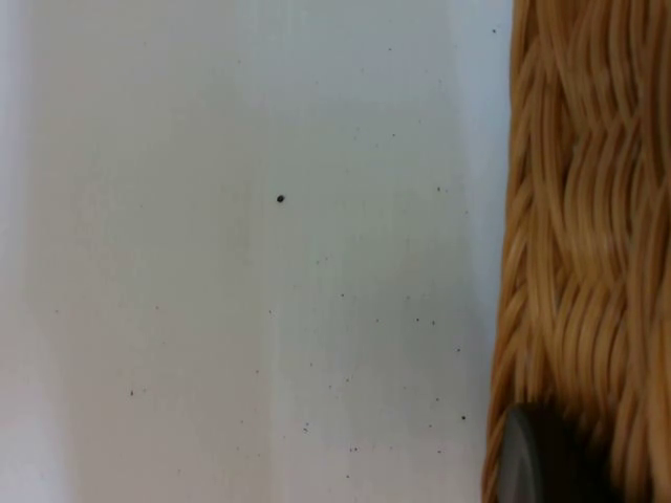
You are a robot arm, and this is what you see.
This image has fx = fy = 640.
The point at (390, 134) is more remote from the camera than the point at (226, 351) by 0.029 m.
Relative to the camera, the point at (244, 51) sits at a depth of 0.203 m.
The point at (11, 482) has a depth from the camera of 0.167 m.
The depth of the point at (424, 307) is 0.225 m.
The point at (276, 266) sits 0.203 m from the camera.
The depth of the point at (431, 106) is 0.231 m.
